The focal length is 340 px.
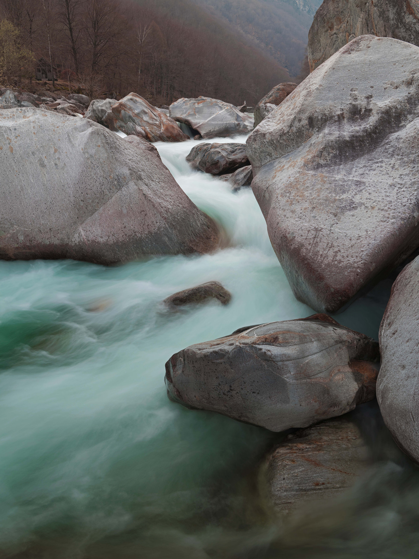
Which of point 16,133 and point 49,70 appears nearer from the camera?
point 16,133

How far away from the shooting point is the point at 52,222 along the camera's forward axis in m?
4.30

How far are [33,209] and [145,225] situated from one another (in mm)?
1405

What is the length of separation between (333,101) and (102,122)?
10.5 m

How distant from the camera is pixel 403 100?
3.13 m

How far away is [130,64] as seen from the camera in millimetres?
30812

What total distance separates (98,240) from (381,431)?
3.59 metres

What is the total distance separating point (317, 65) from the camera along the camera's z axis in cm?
941

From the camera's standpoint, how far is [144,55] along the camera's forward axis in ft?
109

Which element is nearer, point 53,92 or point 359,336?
point 359,336

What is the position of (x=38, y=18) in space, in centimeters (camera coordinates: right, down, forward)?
(-1377, -2097, 2758)

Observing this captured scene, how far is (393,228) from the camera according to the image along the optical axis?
257 cm

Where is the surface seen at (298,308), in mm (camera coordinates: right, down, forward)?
(835, 272, 3234)

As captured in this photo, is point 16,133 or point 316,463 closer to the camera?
point 316,463

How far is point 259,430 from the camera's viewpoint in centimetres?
216

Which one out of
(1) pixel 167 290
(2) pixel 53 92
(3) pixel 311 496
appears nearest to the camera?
(3) pixel 311 496

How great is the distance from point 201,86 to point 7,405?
42226 millimetres

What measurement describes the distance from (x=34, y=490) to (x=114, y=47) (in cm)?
3574

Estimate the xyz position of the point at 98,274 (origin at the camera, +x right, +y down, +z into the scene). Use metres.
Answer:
(-1.38, -0.06, 4.29)

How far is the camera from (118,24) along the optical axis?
30.2 meters

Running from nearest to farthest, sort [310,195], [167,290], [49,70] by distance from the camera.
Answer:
[310,195] → [167,290] → [49,70]

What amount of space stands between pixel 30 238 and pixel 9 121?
1.57 meters

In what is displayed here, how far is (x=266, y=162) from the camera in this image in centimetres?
378
